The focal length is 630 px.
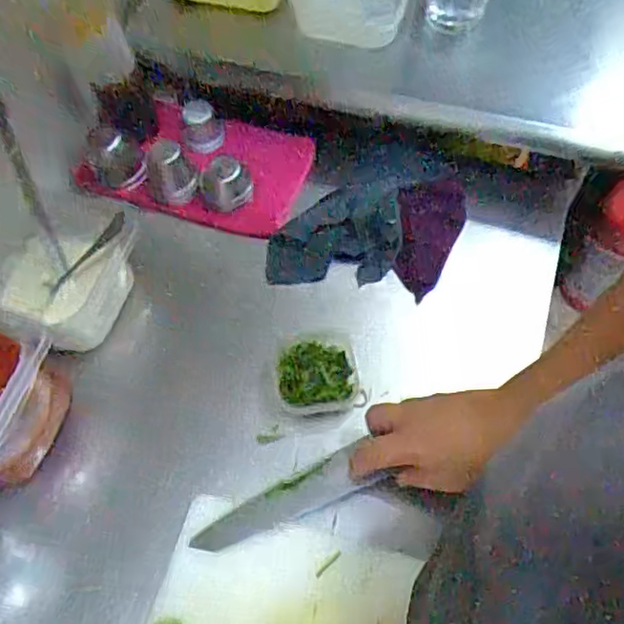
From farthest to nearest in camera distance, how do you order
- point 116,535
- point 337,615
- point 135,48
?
point 135,48, point 116,535, point 337,615

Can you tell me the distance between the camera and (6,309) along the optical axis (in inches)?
26.54

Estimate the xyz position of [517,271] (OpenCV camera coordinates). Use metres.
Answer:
(0.246, -0.049, 0.749)

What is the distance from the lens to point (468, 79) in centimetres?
85.4

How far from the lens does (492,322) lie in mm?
748

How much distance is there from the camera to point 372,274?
70.7 centimetres

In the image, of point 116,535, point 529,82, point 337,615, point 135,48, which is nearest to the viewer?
point 337,615

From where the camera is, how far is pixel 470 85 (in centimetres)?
86.6

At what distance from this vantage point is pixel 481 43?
2.569 feet

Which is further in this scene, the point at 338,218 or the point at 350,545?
the point at 338,218

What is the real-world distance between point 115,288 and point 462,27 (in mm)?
502

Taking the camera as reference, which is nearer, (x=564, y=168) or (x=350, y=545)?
(x=350, y=545)

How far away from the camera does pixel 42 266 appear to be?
68.5 cm

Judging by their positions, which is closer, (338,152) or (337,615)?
(337,615)

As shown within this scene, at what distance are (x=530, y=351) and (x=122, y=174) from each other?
0.52 meters

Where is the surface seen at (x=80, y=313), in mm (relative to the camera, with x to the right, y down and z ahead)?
(-247, 2, 667)

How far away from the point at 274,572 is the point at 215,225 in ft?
1.26

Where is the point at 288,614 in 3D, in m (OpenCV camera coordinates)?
(-0.021, 0.270, 0.557)

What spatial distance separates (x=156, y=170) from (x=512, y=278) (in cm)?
43.9

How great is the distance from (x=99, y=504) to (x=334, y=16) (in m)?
0.56

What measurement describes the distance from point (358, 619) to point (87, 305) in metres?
0.42

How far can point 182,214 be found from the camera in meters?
0.73

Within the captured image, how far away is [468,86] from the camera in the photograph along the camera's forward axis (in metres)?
0.87
